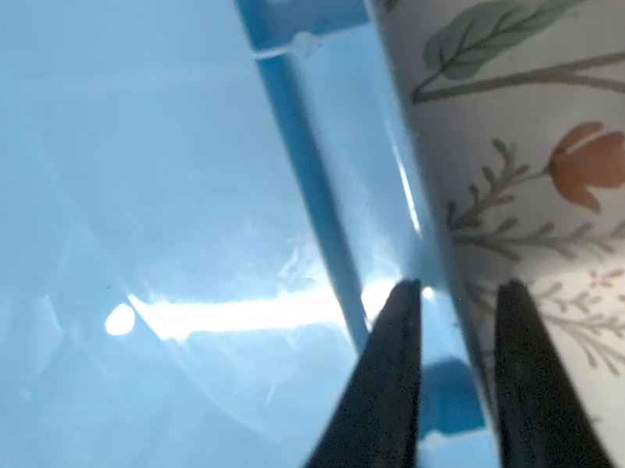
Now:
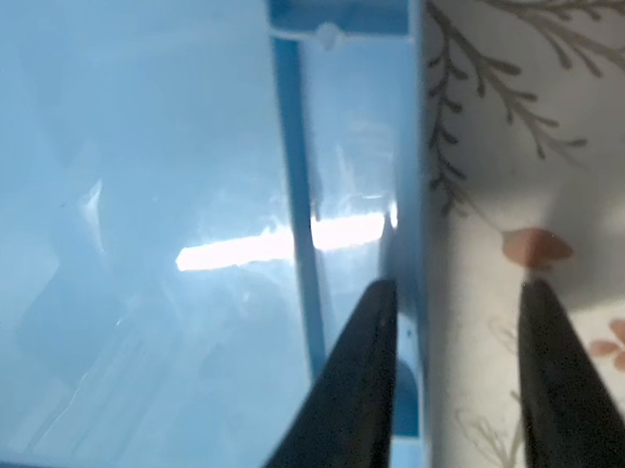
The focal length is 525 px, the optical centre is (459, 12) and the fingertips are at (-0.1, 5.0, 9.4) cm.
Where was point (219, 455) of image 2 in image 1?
out of view
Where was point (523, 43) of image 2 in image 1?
[563, 346]
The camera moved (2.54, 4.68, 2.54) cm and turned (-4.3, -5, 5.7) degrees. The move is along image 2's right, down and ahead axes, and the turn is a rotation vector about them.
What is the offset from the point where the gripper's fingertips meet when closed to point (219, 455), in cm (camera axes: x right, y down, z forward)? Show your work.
In image 1: out of view, so can't triangulate
Estimated depth: about 11.7 cm
Right of the camera: about -5.3 cm
Down from the camera: about 9.3 cm
From the fingertips = (right, down, depth) - fingertips = (-5.3, 9.3, 11.7) - (-0.1, 5.0, 9.4) = (-5.2, 4.3, 2.3) cm
Between the fingers? no
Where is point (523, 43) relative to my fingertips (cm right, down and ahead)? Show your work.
In image 1: (563, 346)
Lens distortion: small, but non-square pixels can throw off triangulation
Estimated depth: about 8.0 cm
Right of the camera = (x - centre x) * depth / focal length = (523 - 459) * 8.0 / 525 = 1.0 cm
Down from the camera = (y - centre y) * depth / focal length = (43 - 12) * 8.0 / 525 = 0.5 cm
From the fingertips = (right, down, depth) - fingertips = (1.0, 0.5, 8.0) - (-0.1, 5.0, 9.4) = (1.1, -4.5, -1.4) cm
Between the fingers? no
